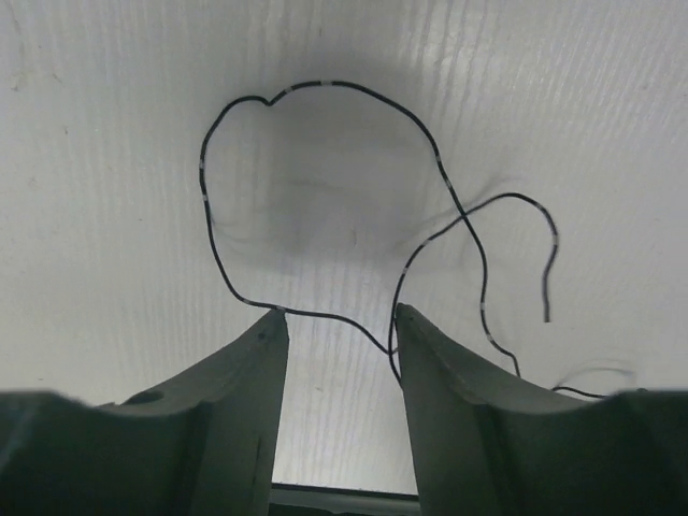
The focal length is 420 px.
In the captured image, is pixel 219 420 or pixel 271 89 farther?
pixel 271 89

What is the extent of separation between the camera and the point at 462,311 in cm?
17.5

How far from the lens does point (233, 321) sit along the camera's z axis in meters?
0.179

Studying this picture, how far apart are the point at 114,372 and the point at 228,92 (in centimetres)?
14.3

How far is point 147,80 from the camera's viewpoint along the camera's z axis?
12.8 cm

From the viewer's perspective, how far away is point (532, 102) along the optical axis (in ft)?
0.429

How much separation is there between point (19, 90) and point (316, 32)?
0.095 meters

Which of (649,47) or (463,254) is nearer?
(649,47)

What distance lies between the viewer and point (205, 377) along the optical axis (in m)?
0.084

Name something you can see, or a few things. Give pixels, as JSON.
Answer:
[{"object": "cables", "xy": [324, 85]}]

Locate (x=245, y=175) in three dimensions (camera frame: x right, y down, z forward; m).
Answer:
(-0.034, -0.030, 0.144)

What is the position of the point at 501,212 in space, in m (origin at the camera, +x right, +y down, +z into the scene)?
(0.056, -0.019, 0.151)

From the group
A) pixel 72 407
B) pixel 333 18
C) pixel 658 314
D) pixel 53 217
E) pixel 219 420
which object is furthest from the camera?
pixel 658 314

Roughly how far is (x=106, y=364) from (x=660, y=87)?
24.1cm

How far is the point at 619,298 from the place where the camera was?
171 mm

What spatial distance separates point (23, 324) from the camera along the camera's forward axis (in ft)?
0.593

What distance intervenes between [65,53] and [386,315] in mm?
142

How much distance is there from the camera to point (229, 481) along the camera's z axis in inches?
2.88
